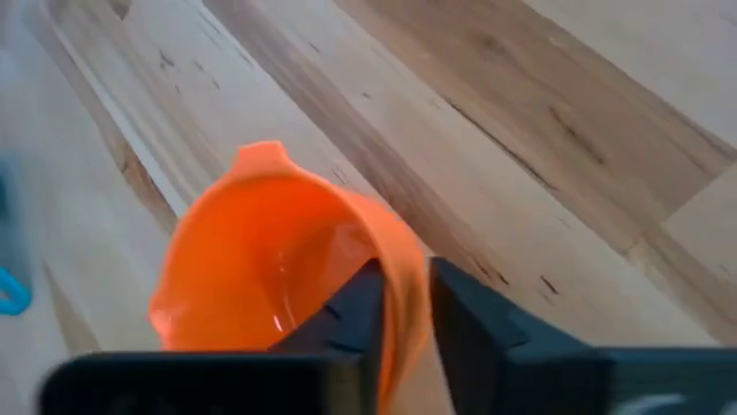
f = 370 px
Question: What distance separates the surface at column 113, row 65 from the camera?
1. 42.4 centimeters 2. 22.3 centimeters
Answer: 2

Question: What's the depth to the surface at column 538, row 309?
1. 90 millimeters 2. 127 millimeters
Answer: 2

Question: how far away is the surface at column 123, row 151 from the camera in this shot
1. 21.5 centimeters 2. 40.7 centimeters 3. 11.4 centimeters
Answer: 1

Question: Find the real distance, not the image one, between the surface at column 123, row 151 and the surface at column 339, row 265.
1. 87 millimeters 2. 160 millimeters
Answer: 2

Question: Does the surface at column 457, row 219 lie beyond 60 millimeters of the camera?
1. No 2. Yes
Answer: 2

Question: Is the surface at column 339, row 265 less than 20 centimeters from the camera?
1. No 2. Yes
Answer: 2

